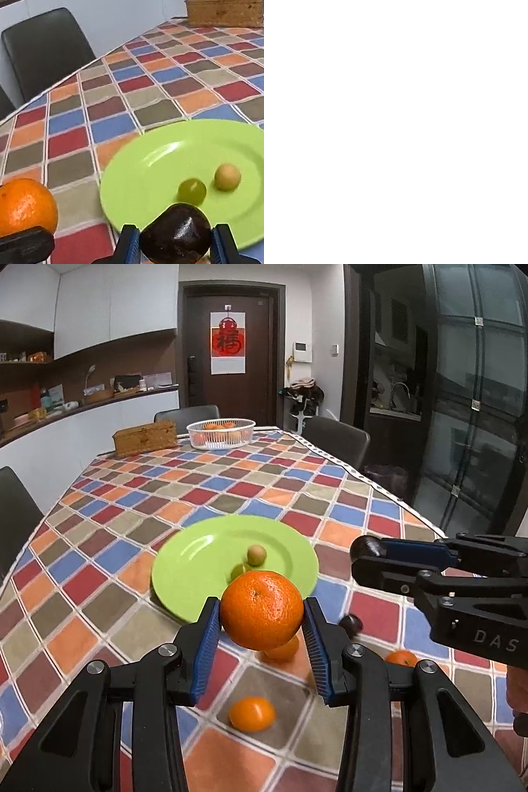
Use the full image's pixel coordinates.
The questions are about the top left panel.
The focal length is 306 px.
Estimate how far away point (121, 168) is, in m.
0.360
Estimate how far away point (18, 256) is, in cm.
11.4
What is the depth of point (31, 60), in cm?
104.0
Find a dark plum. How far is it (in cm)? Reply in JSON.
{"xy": [177, 242], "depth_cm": 11.2}
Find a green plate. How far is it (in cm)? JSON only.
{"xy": [249, 205], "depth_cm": 30.0}
